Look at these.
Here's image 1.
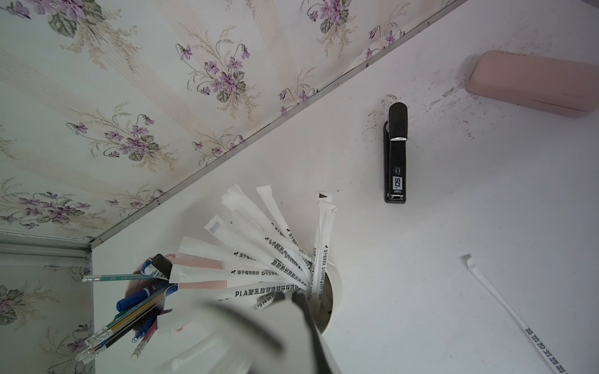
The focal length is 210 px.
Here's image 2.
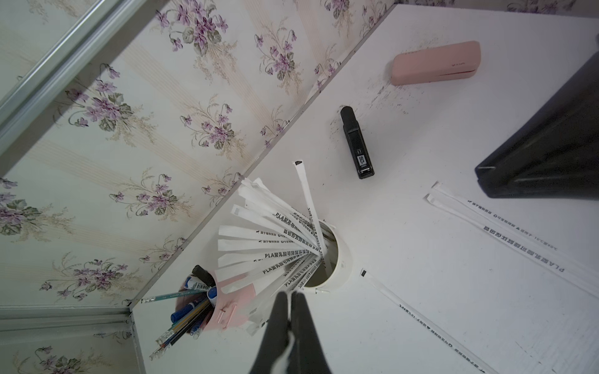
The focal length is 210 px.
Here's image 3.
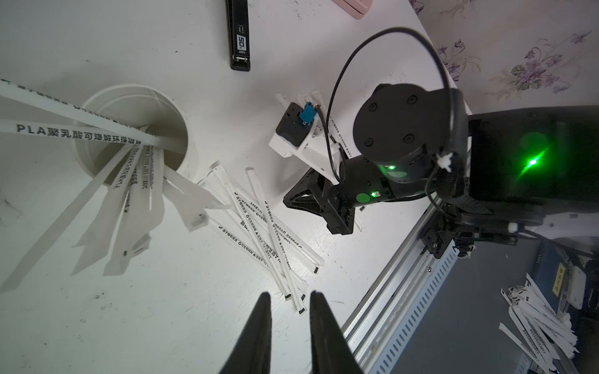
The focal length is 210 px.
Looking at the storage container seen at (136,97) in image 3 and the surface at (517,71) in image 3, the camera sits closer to the storage container seen at (136,97) in image 3.
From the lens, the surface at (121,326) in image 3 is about 26.8 centimeters away.
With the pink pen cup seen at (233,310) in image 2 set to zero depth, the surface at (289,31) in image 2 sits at 13.7 centimeters.
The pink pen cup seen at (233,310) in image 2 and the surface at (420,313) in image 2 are 30.8 centimeters apart.
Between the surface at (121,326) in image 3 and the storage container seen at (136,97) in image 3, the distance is 26.6 centimeters.
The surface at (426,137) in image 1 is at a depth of 37.2 centimeters.
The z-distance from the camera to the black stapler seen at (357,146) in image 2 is 43.4 centimeters.
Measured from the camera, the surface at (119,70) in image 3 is 29.2 centimeters away.
